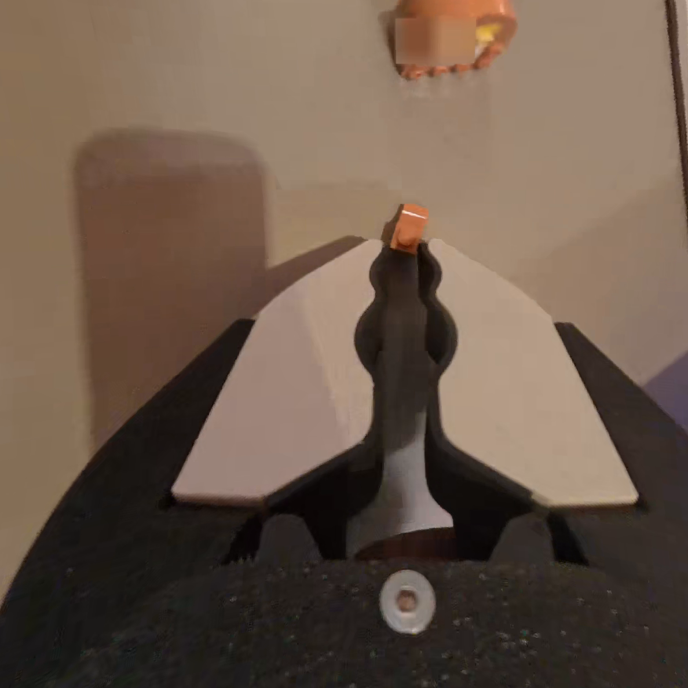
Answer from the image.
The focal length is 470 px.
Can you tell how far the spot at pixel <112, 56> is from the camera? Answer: 128 mm
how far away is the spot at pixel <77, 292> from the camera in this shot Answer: 136 mm
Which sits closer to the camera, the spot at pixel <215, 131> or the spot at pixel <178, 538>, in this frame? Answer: the spot at pixel <178, 538>
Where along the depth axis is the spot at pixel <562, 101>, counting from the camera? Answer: 145 mm
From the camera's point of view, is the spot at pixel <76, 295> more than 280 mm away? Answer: no
